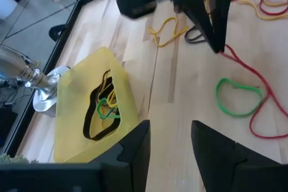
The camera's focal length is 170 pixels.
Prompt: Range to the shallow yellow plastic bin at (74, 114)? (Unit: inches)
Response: The distance from the camera to the shallow yellow plastic bin at (74, 114) is 13 in.

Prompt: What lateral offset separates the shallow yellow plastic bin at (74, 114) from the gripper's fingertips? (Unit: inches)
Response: In the left-right direction, the shallow yellow plastic bin at (74, 114) is displaced from the claw by 7 in left.

